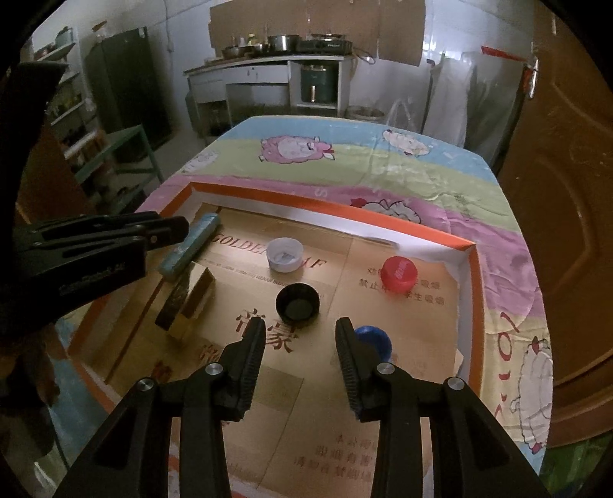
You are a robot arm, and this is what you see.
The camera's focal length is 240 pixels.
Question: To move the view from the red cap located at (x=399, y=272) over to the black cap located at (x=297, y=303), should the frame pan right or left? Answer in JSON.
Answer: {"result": "left"}

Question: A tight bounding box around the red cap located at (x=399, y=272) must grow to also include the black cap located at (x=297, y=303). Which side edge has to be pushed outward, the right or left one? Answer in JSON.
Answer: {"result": "left"}

